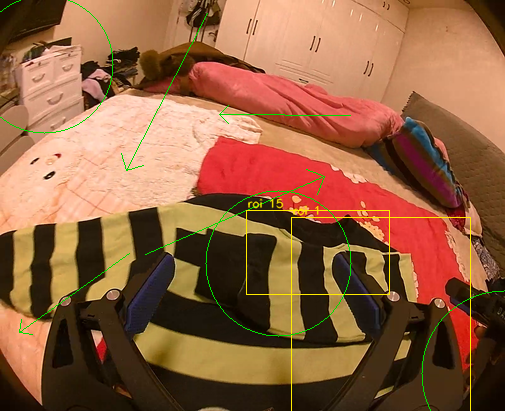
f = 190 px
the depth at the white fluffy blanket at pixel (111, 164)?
The depth at the white fluffy blanket at pixel (111, 164) is 30.7 centimetres.
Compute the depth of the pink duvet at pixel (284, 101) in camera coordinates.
The picture puts the pink duvet at pixel (284, 101) at a depth of 65.7 centimetres.
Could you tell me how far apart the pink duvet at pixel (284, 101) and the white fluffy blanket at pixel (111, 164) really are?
The distance of the pink duvet at pixel (284, 101) from the white fluffy blanket at pixel (111, 164) is about 61.3 centimetres.
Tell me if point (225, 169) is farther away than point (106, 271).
yes
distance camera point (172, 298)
Point (172, 298) appears at a camera distance of 16.5 centimetres.
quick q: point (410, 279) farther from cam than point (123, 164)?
no
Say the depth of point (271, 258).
The camera is separated from point (271, 258) by 22.5 centimetres.
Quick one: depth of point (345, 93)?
Point (345, 93) appears at a camera distance of 211.6 centimetres.
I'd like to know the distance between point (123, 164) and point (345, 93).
Measured point to point, point (123, 164) and point (345, 93) are 273.0 centimetres apart.
